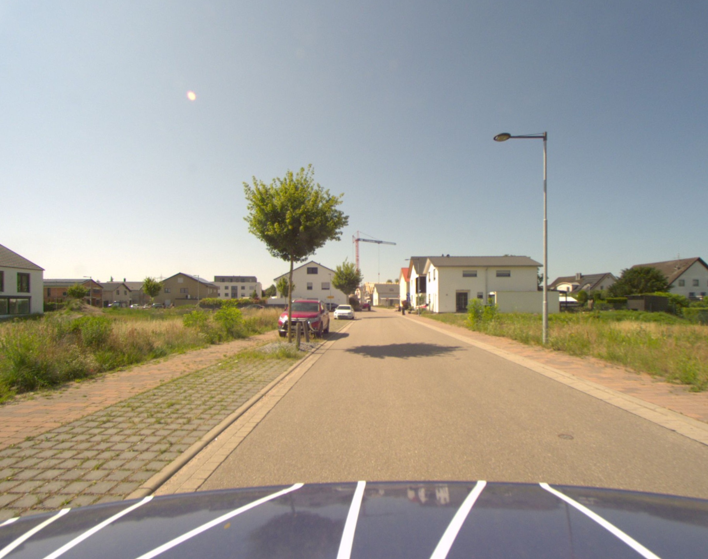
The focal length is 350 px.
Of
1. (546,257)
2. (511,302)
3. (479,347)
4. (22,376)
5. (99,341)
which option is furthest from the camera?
(511,302)

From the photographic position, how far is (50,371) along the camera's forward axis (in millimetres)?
6579

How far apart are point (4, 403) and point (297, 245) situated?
7248mm

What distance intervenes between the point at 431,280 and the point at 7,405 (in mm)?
44883

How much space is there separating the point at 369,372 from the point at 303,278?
190 ft

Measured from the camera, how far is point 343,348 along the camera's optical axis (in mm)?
12487

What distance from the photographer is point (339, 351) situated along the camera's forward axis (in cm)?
1191

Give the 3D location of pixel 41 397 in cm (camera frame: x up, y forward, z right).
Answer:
(-196, 589, -516)

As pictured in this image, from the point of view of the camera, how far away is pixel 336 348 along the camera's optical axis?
12802 millimetres

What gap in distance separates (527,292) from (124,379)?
130ft

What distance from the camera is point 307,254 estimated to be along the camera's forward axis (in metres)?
11.6

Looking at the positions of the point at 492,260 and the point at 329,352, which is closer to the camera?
the point at 329,352

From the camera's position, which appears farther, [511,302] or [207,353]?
[511,302]

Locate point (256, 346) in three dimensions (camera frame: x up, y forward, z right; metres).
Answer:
(-2.45, 12.87, -3.53)

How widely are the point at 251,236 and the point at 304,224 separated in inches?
104

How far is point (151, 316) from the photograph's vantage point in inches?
1651

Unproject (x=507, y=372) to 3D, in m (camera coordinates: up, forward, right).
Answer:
(-2.06, 7.62, 3.42)

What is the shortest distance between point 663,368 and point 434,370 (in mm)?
4801

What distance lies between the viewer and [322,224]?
11350mm

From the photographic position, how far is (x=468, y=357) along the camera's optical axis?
9.79 m

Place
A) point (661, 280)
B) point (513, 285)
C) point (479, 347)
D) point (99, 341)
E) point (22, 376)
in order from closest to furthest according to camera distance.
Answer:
point (22, 376), point (99, 341), point (479, 347), point (513, 285), point (661, 280)

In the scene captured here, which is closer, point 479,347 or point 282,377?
point 282,377

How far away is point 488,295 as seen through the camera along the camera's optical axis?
41.9 m
